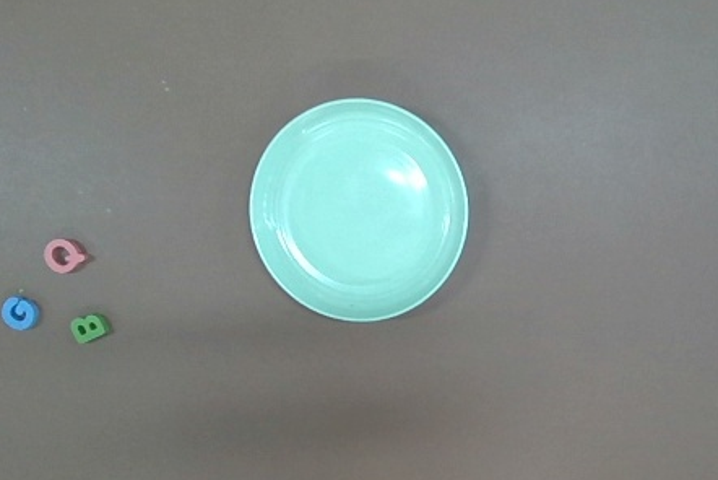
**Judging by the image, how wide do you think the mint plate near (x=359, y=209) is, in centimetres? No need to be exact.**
20 centimetres.

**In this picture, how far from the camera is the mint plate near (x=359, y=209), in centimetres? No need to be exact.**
59 centimetres.

